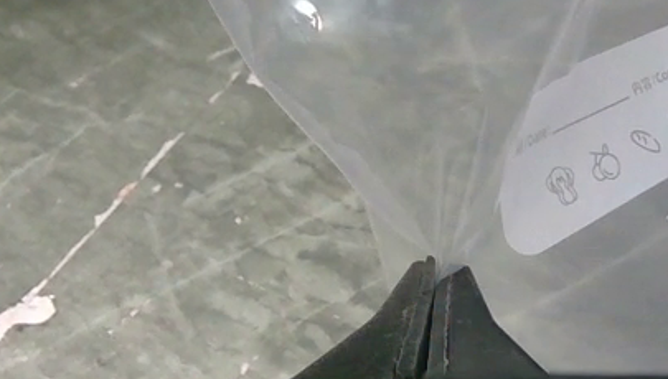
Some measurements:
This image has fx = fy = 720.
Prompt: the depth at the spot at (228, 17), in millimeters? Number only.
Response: 322

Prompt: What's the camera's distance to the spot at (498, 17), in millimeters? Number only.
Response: 307

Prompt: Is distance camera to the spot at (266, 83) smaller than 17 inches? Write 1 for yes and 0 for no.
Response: 1

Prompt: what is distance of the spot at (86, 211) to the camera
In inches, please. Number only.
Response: 12.3

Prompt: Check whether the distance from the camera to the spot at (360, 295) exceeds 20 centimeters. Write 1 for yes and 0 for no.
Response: 1

